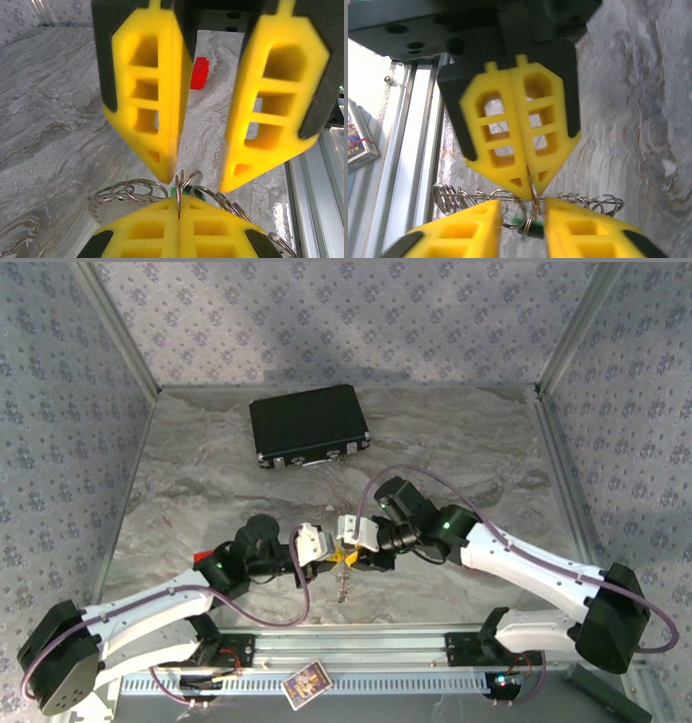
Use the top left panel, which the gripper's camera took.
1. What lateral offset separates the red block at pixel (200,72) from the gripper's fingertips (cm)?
right 4.2
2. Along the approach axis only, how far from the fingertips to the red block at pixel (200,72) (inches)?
12.6
